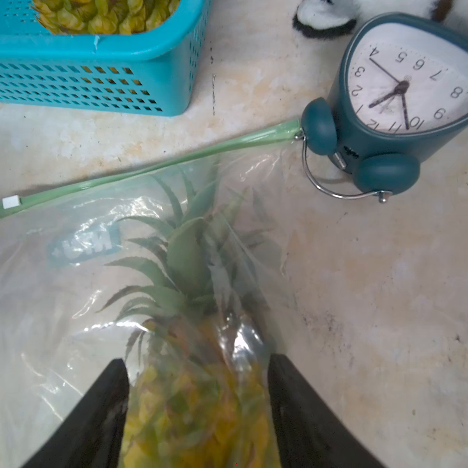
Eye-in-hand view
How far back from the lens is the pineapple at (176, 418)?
Around 10.9 centimeters.

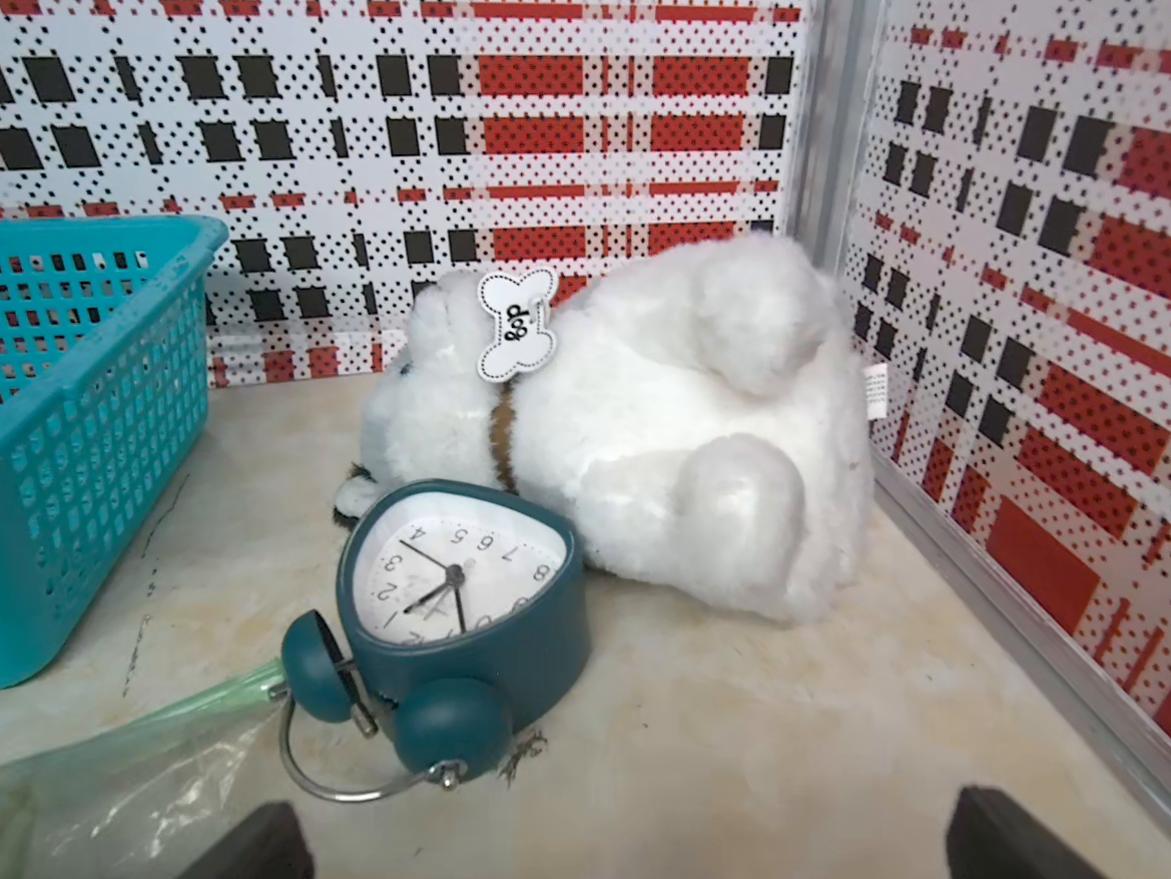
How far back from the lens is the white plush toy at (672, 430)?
Around 25.0 centimeters.

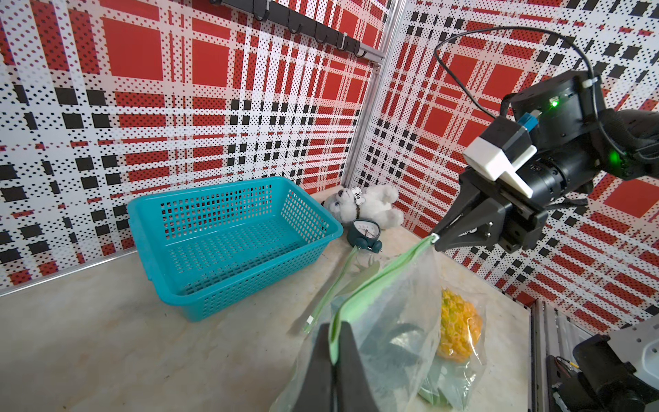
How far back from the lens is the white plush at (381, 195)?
Around 70.3 centimeters.

